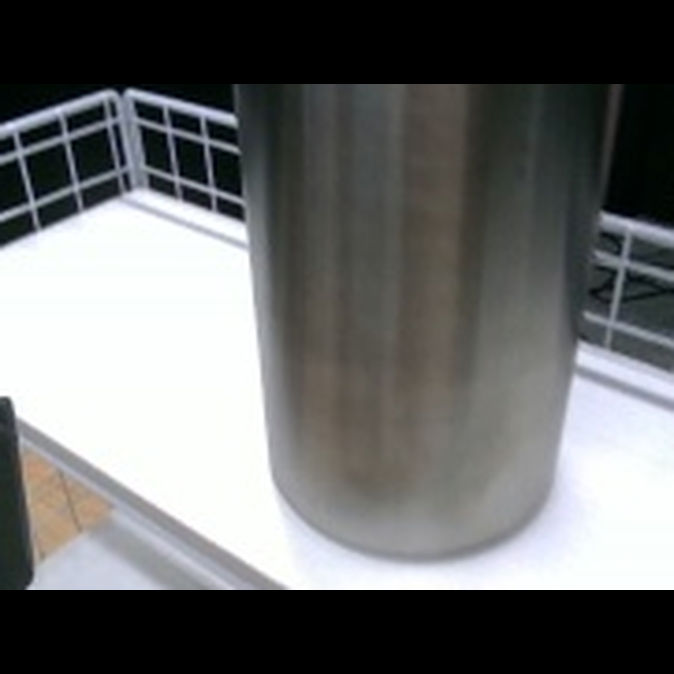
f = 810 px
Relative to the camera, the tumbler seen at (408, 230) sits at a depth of 17.0 cm.
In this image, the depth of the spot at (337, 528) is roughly 22.2 cm.
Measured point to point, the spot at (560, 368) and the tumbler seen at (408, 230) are 6.1 cm apart.
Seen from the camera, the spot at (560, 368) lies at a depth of 20.3 cm.
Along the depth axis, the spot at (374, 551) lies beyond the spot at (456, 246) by 4.8 cm.
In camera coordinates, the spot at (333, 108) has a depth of 16.1 cm.
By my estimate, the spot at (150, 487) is 24.5 cm from the camera.
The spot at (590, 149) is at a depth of 17.4 cm.
